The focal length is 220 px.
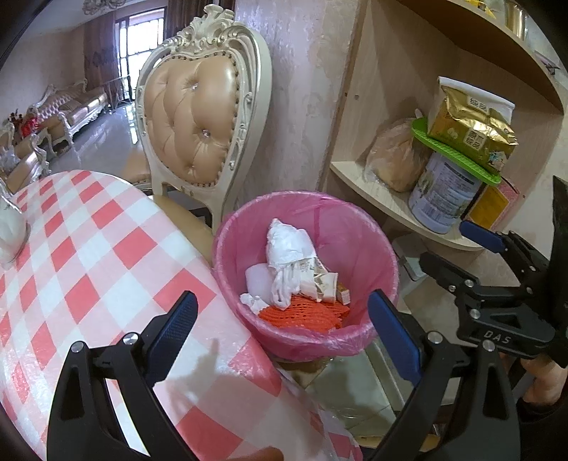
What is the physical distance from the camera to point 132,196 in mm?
318

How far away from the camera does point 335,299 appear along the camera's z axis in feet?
1.192

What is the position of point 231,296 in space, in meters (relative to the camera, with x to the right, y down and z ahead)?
(-0.052, 0.064, 0.209)

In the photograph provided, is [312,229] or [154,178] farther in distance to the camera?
[154,178]

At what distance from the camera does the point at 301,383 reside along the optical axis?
32.8cm

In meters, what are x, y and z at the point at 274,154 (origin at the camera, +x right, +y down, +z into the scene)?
(-0.020, -0.184, 0.489)

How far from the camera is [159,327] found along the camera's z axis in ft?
0.250

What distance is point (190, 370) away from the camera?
167mm

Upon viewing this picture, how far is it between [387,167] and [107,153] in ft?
10.201

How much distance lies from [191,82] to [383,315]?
1.857 ft

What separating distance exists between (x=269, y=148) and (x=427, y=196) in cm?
36.8

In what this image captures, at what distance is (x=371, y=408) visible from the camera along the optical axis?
0.672 m

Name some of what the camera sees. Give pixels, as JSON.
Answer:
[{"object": "checked tablecloth", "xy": [89, 248]}]

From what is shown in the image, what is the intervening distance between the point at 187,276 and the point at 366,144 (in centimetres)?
38.8

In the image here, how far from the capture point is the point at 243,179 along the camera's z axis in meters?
0.500

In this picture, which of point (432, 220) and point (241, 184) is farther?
point (241, 184)

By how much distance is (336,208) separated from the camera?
0.344 meters

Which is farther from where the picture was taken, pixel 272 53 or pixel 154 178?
pixel 154 178
